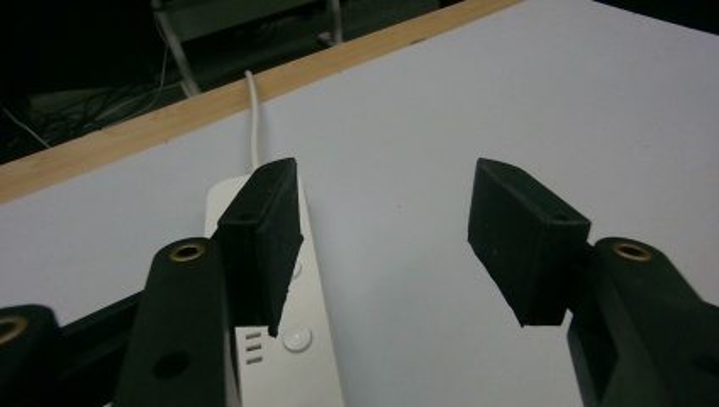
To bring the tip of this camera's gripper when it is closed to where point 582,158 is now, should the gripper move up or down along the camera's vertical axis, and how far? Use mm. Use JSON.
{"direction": "up", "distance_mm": 34}

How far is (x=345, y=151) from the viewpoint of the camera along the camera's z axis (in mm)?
339

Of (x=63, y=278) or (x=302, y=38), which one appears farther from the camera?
(x=302, y=38)

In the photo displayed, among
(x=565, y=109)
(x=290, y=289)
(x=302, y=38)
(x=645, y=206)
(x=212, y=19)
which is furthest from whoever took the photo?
(x=302, y=38)

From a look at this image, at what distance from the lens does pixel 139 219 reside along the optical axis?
29.3cm

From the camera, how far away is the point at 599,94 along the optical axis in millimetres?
381

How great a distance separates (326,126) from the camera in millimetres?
368

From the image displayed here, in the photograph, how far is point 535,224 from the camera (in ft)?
0.26

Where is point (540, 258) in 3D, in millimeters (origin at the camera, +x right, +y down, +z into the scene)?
(38, 12, 78)

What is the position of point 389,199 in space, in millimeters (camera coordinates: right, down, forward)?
(23, -4, 295)

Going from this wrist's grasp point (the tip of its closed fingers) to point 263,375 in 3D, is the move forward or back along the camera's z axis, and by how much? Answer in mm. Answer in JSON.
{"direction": "forward", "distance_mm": 69}

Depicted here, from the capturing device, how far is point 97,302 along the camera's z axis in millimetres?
244

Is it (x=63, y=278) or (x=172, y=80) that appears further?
(x=172, y=80)

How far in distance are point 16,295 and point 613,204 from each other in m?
0.43

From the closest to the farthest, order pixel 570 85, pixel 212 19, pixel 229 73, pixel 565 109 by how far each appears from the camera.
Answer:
pixel 565 109 → pixel 570 85 → pixel 212 19 → pixel 229 73

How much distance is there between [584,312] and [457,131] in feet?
0.97

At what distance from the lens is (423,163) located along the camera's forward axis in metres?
0.32

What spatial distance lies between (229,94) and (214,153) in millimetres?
124

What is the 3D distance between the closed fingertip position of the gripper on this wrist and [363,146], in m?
0.24

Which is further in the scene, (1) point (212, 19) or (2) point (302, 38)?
(2) point (302, 38)

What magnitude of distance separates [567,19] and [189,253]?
2.004 ft

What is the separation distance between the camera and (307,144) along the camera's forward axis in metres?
0.35

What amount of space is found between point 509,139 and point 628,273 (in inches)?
11.55

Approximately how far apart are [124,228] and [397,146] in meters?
0.24

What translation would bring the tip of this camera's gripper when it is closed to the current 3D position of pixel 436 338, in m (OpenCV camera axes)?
(0.041, 0.084, 0.109)

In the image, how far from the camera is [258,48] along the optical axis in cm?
179.2

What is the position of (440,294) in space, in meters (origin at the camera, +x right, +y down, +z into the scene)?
(0.051, 0.058, 0.235)
